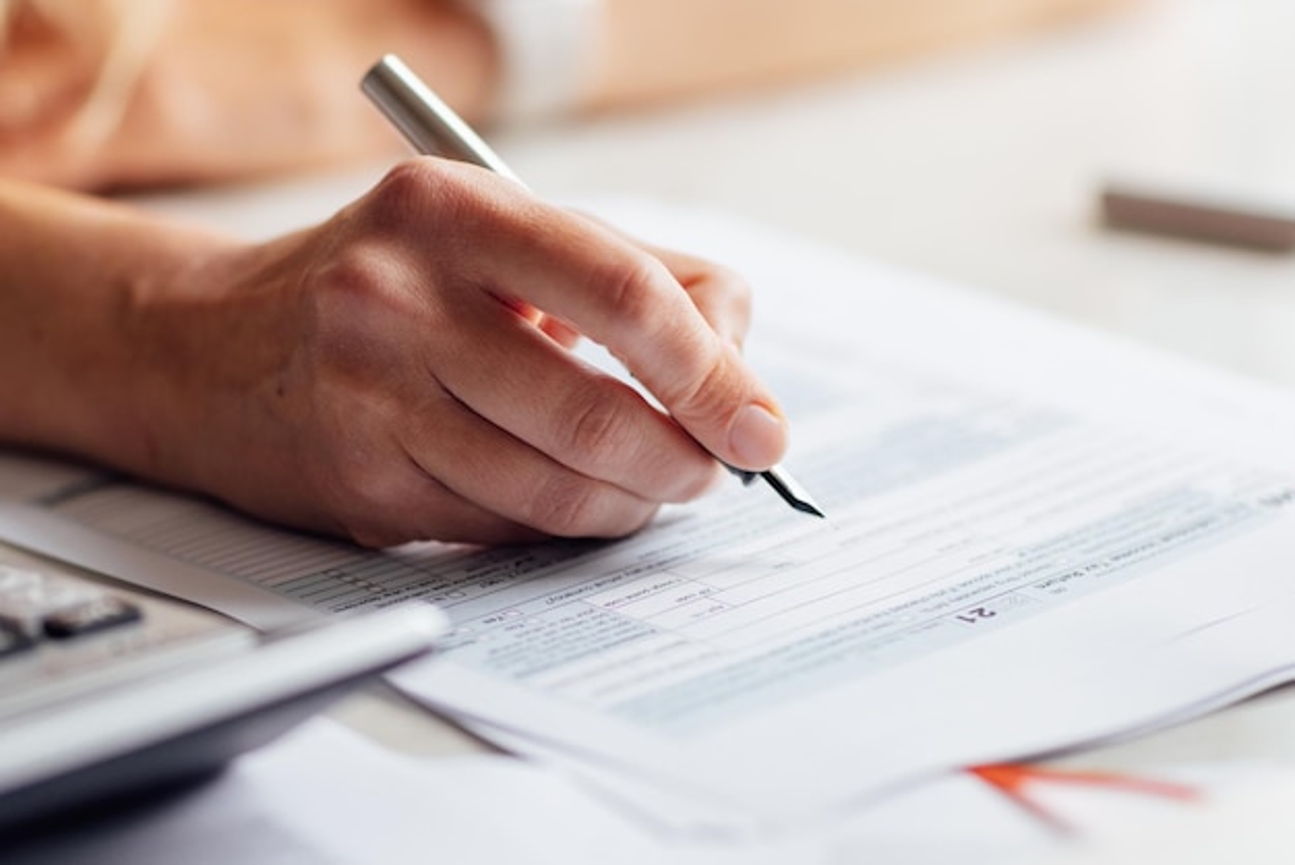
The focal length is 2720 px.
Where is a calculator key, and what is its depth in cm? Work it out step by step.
Pixel: (89, 617)
Endpoints: (46, 625), (137, 607)
Span in the image = sqrt((137 - 46)**2 + (625 - 607)**2) = 93 px
Physical span ~ 1.4 cm
Distance = focal length * physical span / span in the image = 2720 * 1.4 / 93 = 40.9 cm
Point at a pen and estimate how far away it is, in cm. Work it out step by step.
Pixel: (472, 150)
Endpoints: (373, 67), (811, 514)
Span in the image = sqrt((811 - 373)**2 + (514 - 67)**2) = 626 px
Physical span ~ 12.7 cm
Distance = focal length * physical span / span in the image = 2720 * 12.7 / 626 = 55.2 cm
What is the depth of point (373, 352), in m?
0.507
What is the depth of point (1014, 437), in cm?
56.4
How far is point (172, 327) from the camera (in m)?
0.552
